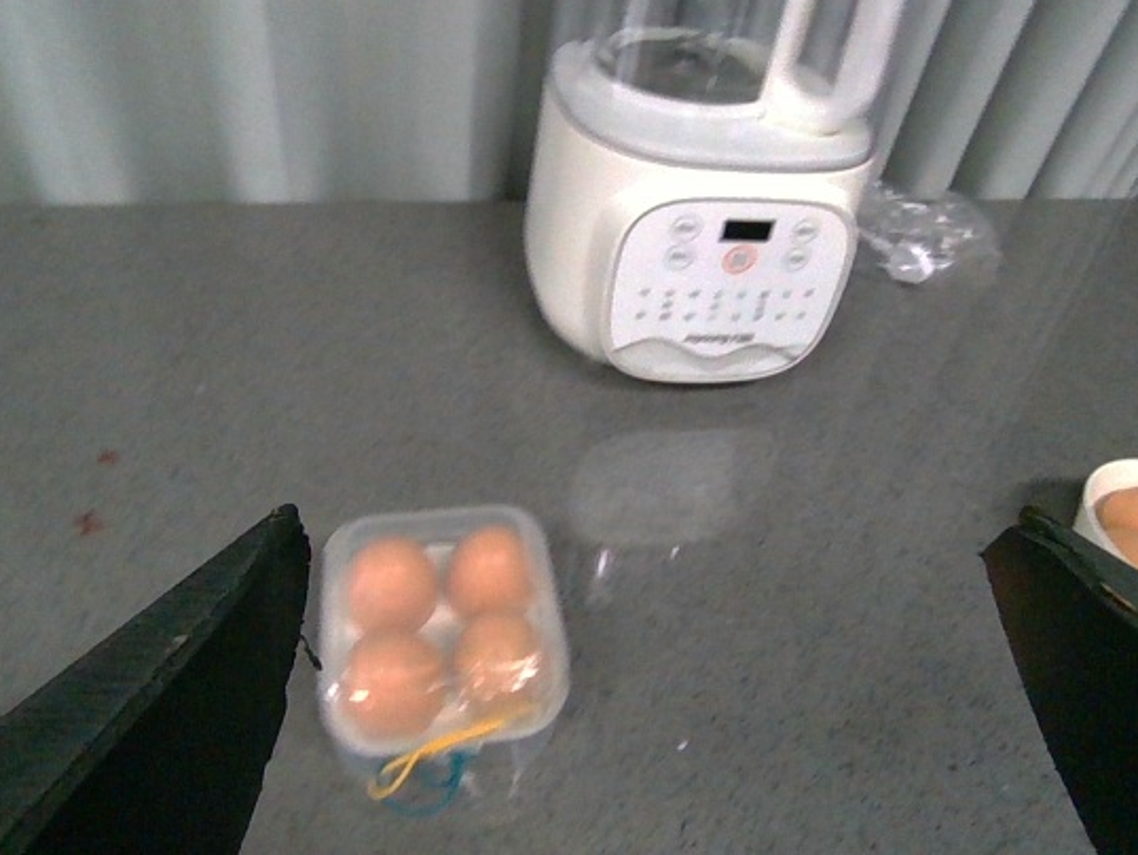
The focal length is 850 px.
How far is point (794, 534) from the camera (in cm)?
48.7
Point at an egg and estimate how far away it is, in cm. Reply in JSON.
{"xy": [390, 578], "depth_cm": 35.8}
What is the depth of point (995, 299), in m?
0.727
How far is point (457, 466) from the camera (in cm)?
49.4
